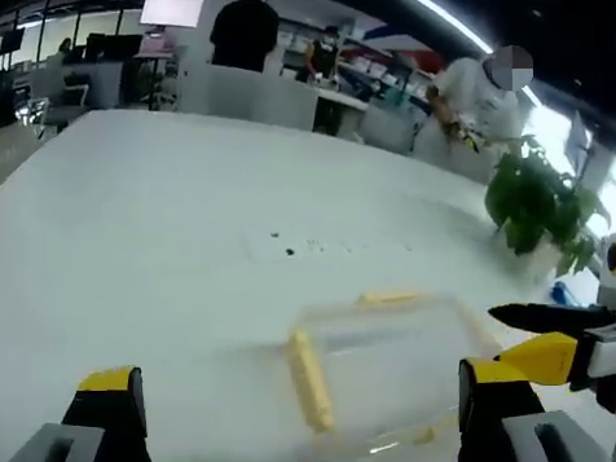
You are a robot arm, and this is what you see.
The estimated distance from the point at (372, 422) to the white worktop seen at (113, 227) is 343 mm.
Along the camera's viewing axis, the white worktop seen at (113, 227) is 269 mm out.
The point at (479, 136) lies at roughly 1133 mm from the camera.
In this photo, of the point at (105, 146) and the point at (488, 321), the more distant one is the point at (105, 146).
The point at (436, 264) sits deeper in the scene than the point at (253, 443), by 270 mm.
